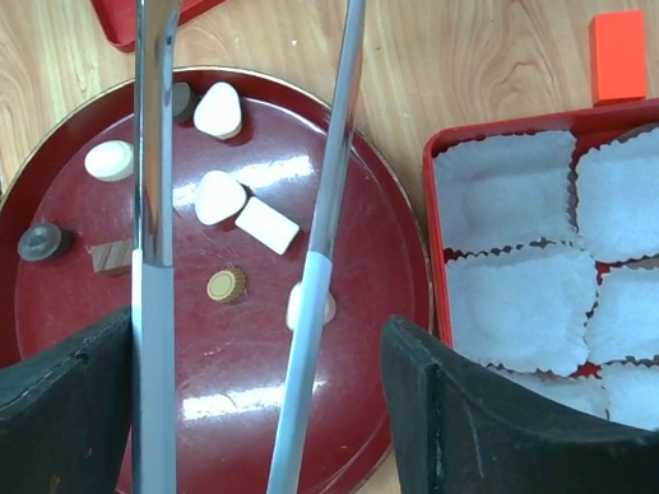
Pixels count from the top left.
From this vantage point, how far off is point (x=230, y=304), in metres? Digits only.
0.35

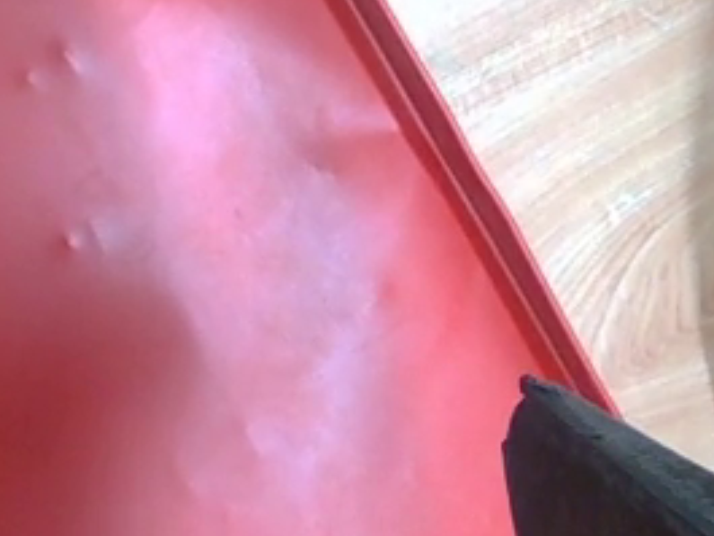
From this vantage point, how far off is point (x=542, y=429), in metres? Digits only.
0.14

